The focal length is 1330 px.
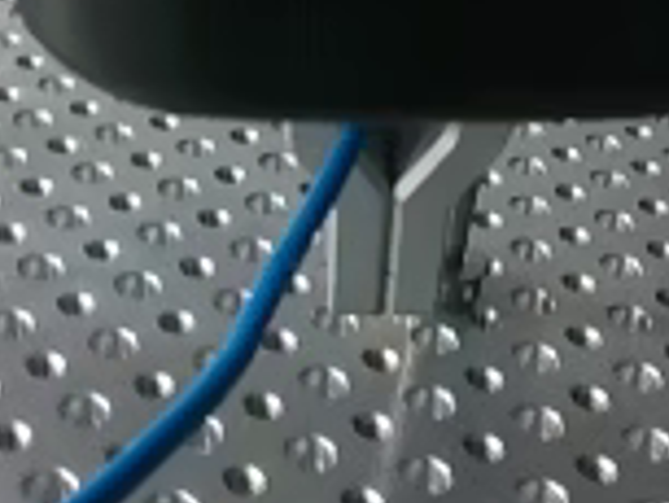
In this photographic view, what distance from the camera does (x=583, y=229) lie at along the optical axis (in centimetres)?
30.7

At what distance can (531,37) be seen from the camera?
8.6 centimetres

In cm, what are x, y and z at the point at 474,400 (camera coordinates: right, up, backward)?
(2.6, -2.8, -24.8)

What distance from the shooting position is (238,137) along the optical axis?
1.067 feet

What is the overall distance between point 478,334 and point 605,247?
51mm

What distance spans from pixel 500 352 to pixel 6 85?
5.73 inches

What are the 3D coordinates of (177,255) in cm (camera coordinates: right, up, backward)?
(-3.3, -0.1, -27.4)

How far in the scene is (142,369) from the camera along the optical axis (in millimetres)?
241

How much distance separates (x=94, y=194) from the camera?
29.0 cm

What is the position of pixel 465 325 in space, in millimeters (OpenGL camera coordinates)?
(26, -15, -268)

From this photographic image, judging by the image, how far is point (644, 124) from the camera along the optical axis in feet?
1.177

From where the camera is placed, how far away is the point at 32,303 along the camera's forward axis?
0.253 metres

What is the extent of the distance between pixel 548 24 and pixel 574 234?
226 millimetres

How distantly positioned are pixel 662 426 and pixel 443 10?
7.11 inches

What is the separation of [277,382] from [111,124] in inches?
4.00

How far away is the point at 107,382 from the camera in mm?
237

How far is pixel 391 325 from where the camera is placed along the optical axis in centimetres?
26.4

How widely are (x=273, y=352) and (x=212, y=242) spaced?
1.51 inches
